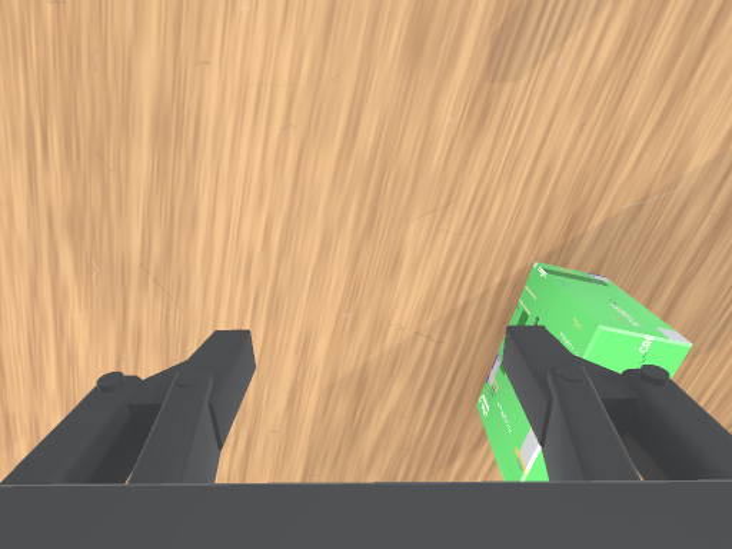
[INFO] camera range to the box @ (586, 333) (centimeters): 12
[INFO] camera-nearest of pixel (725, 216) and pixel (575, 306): pixel (575, 306)
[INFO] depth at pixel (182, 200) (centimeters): 16
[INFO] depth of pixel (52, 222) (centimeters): 16
